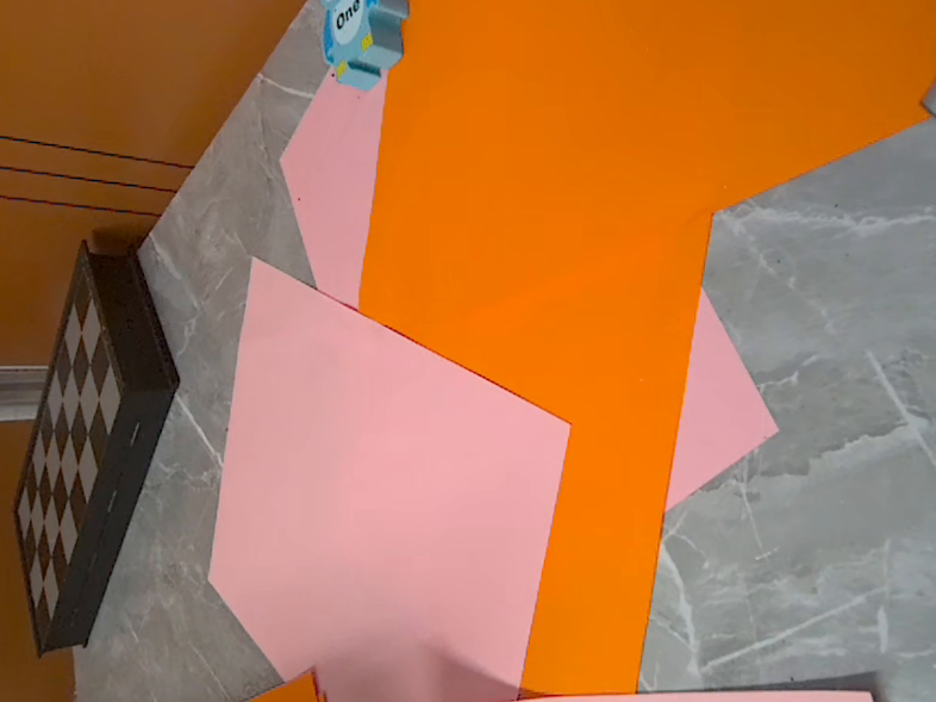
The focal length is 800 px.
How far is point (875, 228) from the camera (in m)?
0.230
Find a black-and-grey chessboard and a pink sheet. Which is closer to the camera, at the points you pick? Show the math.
Black-and-grey chessboard: pixel (110, 390), depth ≈ 59.6 cm
Pink sheet: pixel (387, 498), depth ≈ 39.7 cm
Comparison: 39.7 < 59.6
Closer: pink sheet
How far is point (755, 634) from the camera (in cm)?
25.1
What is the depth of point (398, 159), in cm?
40.3
